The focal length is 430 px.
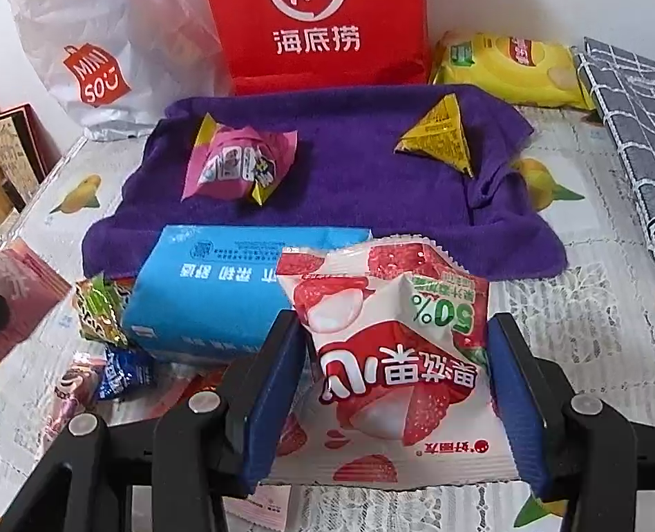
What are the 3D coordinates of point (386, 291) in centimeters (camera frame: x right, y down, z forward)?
(1.5, 0.7, 10.5)

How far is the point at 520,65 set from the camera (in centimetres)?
38.8

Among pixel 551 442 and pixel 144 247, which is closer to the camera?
pixel 551 442

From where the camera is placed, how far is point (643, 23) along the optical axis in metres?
0.367

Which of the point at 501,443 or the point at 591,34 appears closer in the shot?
the point at 501,443

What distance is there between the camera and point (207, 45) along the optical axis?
17.83 inches

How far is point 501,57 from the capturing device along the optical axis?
0.394 meters

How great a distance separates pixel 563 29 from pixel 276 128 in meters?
0.381

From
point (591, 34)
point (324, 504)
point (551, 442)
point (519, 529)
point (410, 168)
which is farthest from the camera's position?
point (591, 34)

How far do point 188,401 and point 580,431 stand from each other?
0.246ft

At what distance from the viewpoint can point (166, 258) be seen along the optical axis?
0.268 m

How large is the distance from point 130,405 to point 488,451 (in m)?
0.259

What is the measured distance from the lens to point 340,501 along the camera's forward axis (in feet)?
0.690

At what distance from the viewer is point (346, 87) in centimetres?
41.1

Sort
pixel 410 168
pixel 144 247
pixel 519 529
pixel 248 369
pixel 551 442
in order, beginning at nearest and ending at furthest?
pixel 551 442, pixel 248 369, pixel 519 529, pixel 144 247, pixel 410 168

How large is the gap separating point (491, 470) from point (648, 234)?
0.920 ft

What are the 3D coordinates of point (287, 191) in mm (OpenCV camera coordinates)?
(-36, -65, 373)

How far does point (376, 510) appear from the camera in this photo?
0.667ft

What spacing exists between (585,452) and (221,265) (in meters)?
0.226

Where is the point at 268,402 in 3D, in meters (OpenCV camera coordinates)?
(-0.013, 0.028, 0.084)

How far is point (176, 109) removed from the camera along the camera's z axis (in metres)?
0.432

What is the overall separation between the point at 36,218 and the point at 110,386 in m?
0.309
